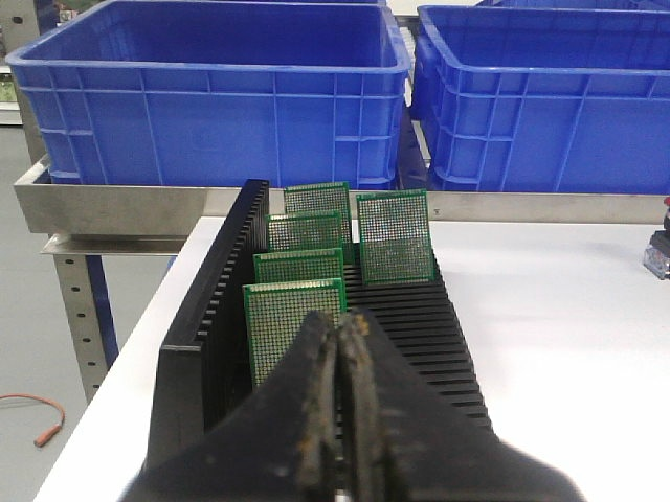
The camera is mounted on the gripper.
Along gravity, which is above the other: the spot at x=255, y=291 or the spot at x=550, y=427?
the spot at x=255, y=291
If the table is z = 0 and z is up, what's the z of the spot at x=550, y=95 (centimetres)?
15.0 centimeters
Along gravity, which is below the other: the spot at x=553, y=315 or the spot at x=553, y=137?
the spot at x=553, y=315
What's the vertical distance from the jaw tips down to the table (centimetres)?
18.8 centimeters
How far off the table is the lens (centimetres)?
27.2 centimeters
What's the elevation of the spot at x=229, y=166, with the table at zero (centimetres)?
6.1 centimeters
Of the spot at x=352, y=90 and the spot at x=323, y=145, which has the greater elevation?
the spot at x=352, y=90
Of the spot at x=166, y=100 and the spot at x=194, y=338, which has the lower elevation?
the spot at x=194, y=338
